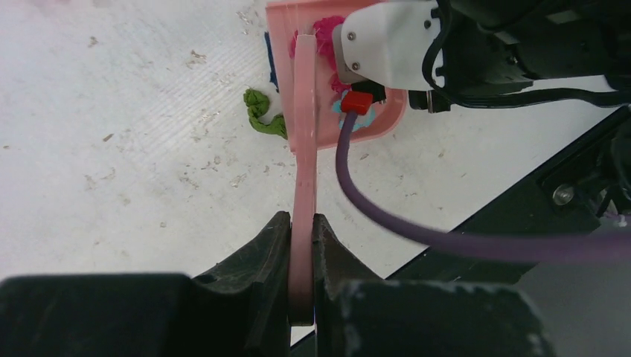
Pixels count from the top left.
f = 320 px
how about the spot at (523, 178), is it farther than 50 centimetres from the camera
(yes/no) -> No
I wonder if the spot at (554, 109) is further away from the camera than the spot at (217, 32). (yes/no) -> Yes
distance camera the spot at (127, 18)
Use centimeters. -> 30.5
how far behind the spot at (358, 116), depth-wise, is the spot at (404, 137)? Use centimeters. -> 16.0
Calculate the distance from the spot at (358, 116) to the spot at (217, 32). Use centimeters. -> 19.3
